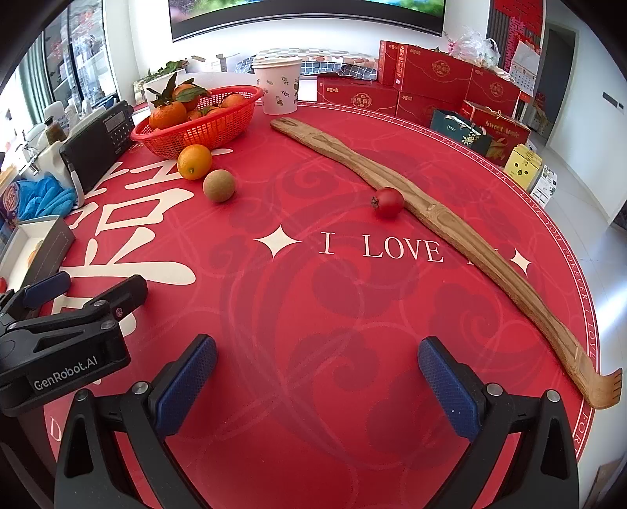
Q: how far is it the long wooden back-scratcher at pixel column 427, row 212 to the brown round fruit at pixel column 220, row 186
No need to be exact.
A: 15 cm
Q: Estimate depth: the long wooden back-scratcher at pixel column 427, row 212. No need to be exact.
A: 16 cm
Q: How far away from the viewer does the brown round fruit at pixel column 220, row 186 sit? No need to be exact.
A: 16 cm
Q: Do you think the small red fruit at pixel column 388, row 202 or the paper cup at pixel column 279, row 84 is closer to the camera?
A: the small red fruit
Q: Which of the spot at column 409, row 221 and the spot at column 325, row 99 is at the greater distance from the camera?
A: the spot at column 325, row 99
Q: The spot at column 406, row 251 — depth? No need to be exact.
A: 15 cm
